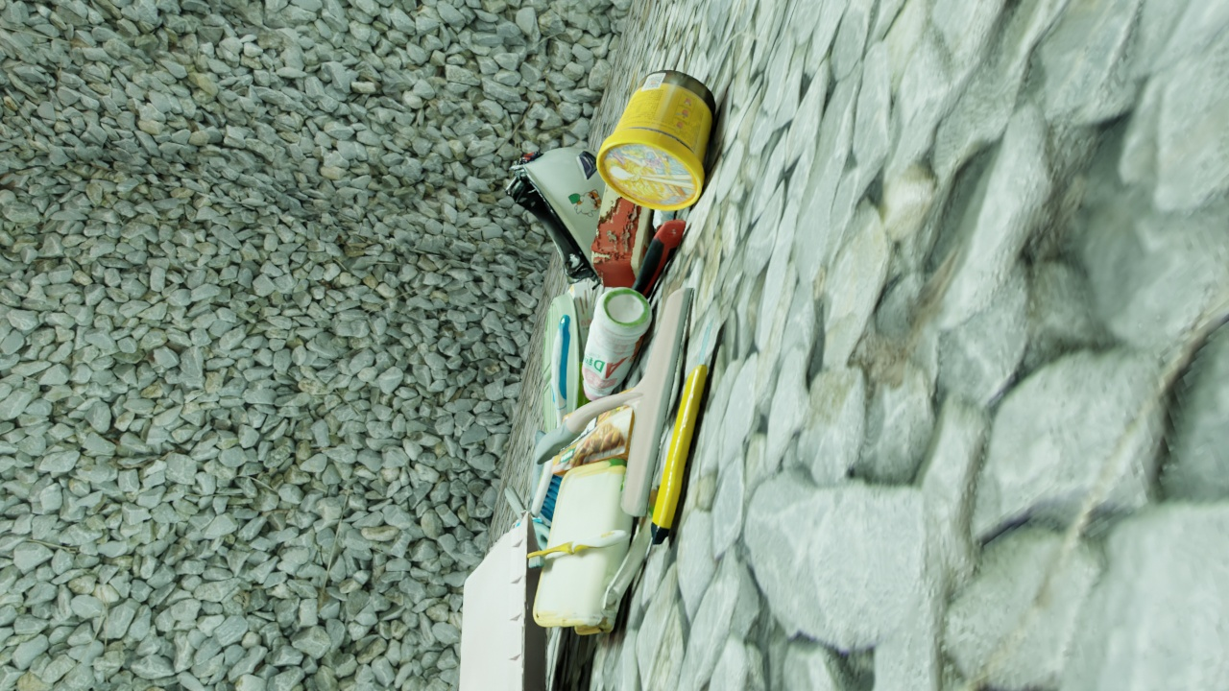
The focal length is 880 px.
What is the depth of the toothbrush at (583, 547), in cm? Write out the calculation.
Edges: (528, 560), (628, 533)
Actual size across the view ≈ 9.7 cm
Size in the image = √((628 − 528)² + (560 − 533)²) = 104 px
Depth = focal length × actual size / size in the image = 880 × 9.7 / 104 = 82.1 cm
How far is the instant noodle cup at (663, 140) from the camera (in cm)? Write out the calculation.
Edges: (661, 70), (660, 210)
Actual size across the view ≈ 15.5 cm
Size in the image = √((661 − 660)² + (210 − 70)²) = 140 px
Depth = focal length × actual size / size in the image = 880 × 15.5 / 140 = 97.4 cm
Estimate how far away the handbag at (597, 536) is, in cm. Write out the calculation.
Edges: (618, 459), (541, 626)
Actual size across the view ≈ 17.7 cm
Size in the image = √((618 − 541)² + (626 − 459)²) = 184 px
Depth = focal length × actual size / size in the image = 880 × 17.7 / 184 = 84.7 cm
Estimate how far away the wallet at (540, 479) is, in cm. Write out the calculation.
Edges: (544, 433), (538, 517)
Actual size across the view ≈ 11.8 cm
Size in the image = √((544 − 538)² + (517 − 433)²) = 84 px
Depth = focal length × actual size / size in the image = 880 × 11.8 / 84 = 123.6 cm
